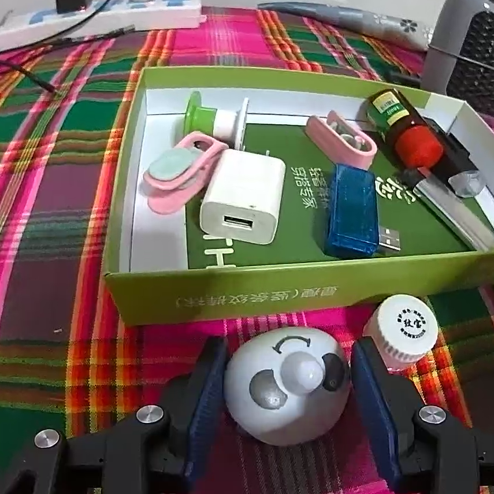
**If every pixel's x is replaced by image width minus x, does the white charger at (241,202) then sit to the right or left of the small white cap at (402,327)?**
Right.

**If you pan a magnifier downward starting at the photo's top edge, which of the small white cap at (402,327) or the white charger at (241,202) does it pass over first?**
The white charger.

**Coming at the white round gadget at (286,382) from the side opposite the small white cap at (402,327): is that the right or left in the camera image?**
Left.

